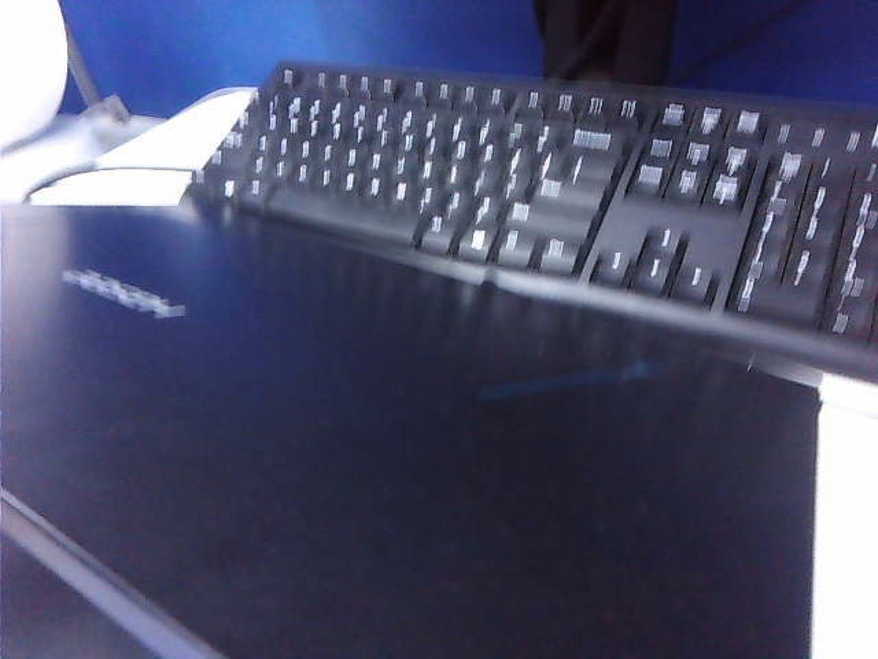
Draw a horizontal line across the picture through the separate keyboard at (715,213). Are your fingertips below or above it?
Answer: below
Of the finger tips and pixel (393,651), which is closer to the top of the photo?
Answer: the finger tips
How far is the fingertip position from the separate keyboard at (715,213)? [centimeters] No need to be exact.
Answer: 28
